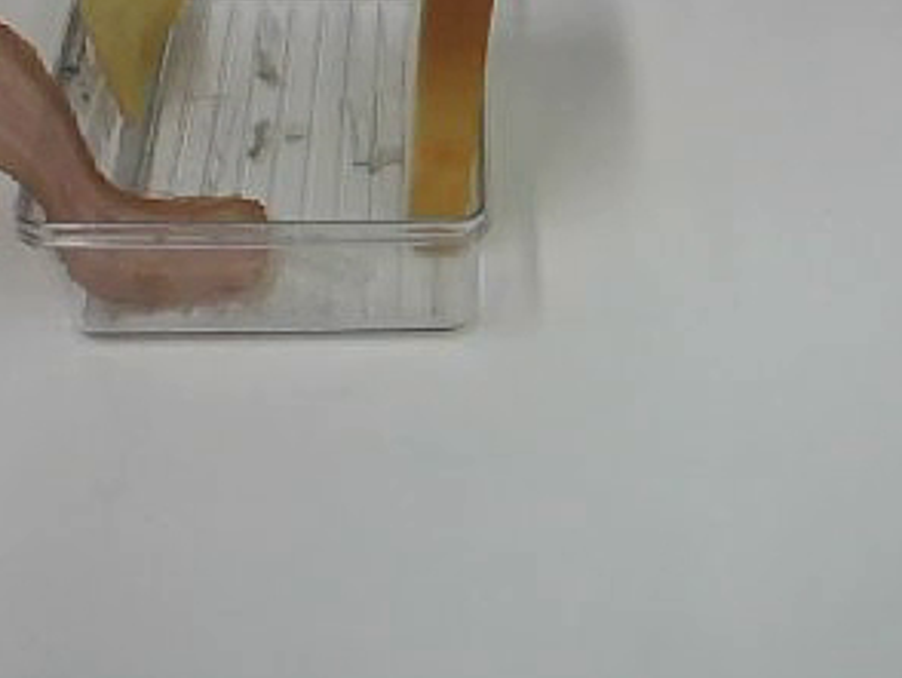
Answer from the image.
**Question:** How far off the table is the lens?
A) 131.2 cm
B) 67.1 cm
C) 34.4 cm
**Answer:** C

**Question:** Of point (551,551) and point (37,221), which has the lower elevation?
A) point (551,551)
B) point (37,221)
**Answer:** A

